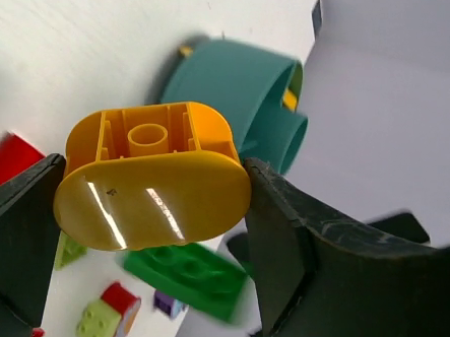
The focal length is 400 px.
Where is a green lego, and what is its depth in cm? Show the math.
Location: (99, 324)
Opposite edges: (82, 319), (114, 334)
Size in the image = sqrt((114 - 82)**2 + (334 - 319)**2) = 35 px
Actual size ~ 3.6 cm
Depth = focal length * actual size / size in the image = 400 * 3.6 / 35 = 41.1 cm
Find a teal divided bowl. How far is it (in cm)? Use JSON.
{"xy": [243, 80], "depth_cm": 31.7}
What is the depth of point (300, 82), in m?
0.40
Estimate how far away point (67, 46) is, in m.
0.25
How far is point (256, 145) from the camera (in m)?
0.34
